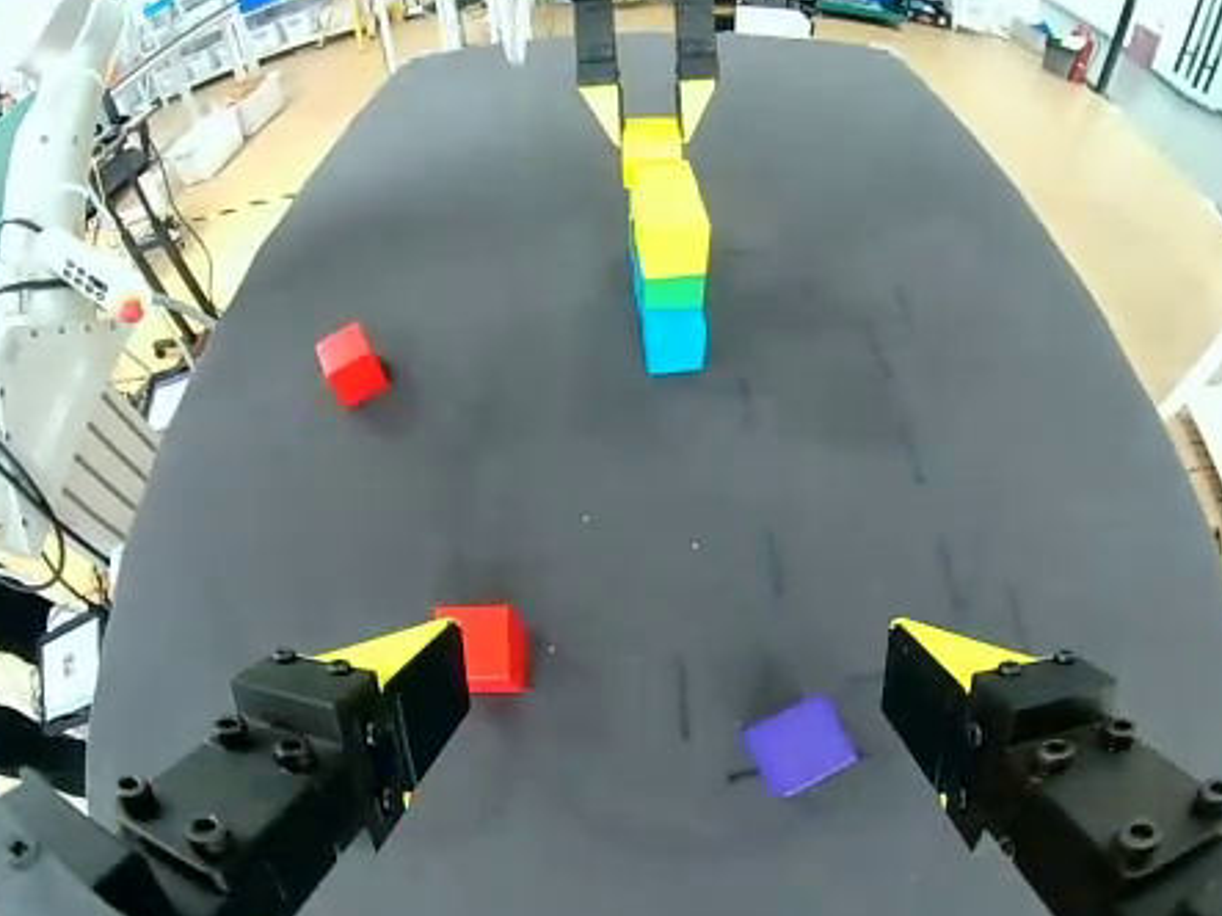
If the image were flipped so that left becomes right, which side of the yellow cube seen at (668,222) would the red cube seen at (351,362) be on, left or right?
Right
With x increasing rightward, is the step dx from the purple cube seen at (804,746) to the image centre positive?
No
With col = 1 - int(2 * x / width), which index would the purple cube seen at (804,746) get, column 0 or column 1?
Column 0
Treating the image as a 2D array with row 0 at the bottom, is the yellow cube seen at (668,222) in a lower-numbered row than the red cube seen at (351,362)?
No
Which direction, right or left, would the red cube seen at (351,362) need to go to end up on the other side of the yellow cube seen at (668,222) as seen by the camera?
Right
If this image were a map with north pointing up, which of the red cube seen at (351,362) or the purple cube seen at (804,746) would lie further north?
The red cube
